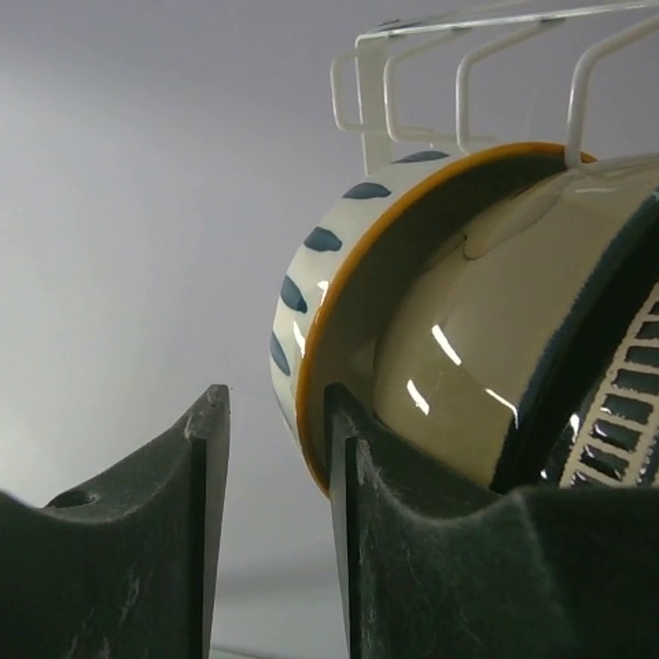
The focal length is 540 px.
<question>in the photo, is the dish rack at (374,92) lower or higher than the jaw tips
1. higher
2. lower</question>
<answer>1.</answer>
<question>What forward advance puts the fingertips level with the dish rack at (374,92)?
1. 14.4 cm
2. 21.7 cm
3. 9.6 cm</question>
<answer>1.</answer>
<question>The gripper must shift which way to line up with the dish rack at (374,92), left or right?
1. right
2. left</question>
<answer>1.</answer>
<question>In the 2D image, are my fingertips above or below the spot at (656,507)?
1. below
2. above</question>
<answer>2.</answer>
